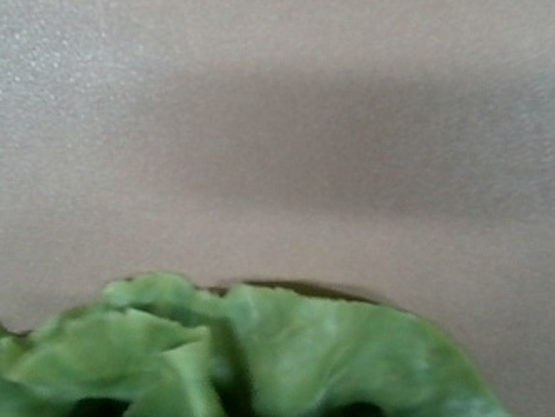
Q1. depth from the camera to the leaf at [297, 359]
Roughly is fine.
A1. It's about 14 cm away.

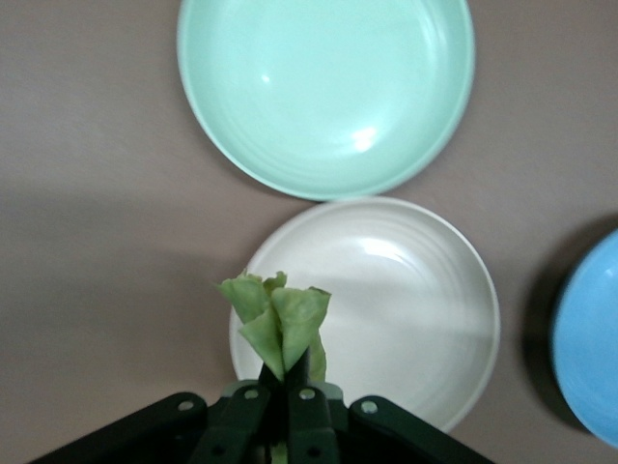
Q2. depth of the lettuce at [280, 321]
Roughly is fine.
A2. It's about 15 cm away.

